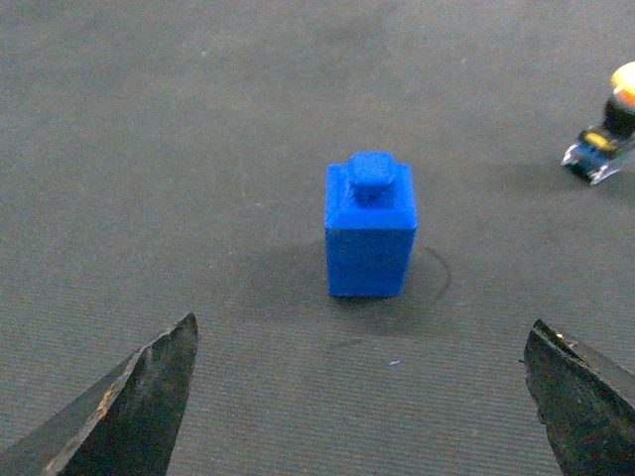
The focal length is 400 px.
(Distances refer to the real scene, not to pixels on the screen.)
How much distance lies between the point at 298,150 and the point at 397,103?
0.113 m

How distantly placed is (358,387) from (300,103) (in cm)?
27.7

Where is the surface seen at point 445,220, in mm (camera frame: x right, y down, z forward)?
(85, -20, 288)

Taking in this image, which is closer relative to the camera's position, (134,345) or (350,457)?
(350,457)

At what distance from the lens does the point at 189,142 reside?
355 millimetres

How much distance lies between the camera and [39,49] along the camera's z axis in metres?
0.478

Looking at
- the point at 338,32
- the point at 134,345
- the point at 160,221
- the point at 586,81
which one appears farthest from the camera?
the point at 338,32

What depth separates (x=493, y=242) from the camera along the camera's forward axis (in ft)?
0.900

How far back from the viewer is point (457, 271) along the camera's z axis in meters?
0.261

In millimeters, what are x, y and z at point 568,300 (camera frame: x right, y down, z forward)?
(148, 33, 246)

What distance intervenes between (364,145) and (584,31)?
13.43 inches

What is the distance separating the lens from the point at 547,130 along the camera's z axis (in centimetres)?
34.9

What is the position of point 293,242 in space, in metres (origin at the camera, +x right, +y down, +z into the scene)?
(-0.023, -0.004, 0.280)

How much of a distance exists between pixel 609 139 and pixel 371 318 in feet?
0.696

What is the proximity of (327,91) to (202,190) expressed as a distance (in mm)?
170

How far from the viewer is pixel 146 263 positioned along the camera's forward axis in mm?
273

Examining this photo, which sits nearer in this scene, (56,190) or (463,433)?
(463,433)

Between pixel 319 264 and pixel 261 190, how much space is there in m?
0.085

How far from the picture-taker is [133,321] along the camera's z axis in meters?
0.246

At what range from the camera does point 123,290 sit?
260 millimetres

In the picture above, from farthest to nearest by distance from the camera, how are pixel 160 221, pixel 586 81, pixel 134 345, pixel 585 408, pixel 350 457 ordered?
pixel 586 81 → pixel 160 221 → pixel 134 345 → pixel 350 457 → pixel 585 408

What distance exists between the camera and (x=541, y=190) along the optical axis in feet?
0.996

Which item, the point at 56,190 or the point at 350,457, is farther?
the point at 56,190
